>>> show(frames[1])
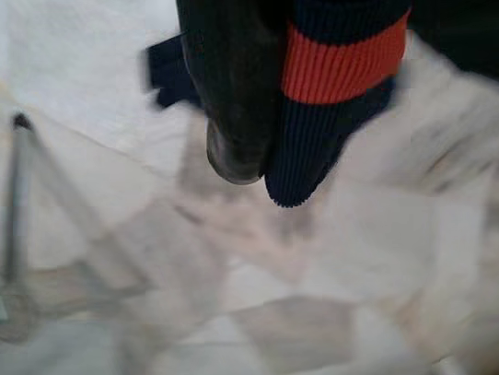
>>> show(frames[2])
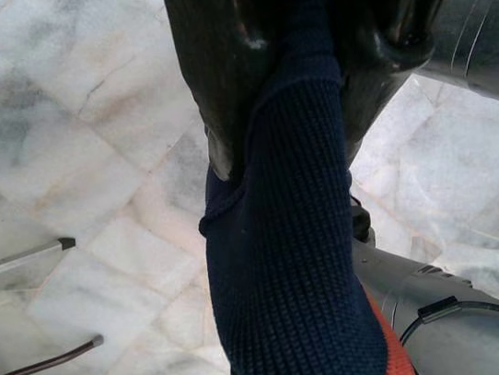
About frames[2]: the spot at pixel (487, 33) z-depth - 0.271 m
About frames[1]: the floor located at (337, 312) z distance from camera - 0.870 m
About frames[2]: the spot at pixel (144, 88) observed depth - 0.806 m
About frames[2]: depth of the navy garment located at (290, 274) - 0.054 m
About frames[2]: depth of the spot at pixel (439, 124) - 0.847 m
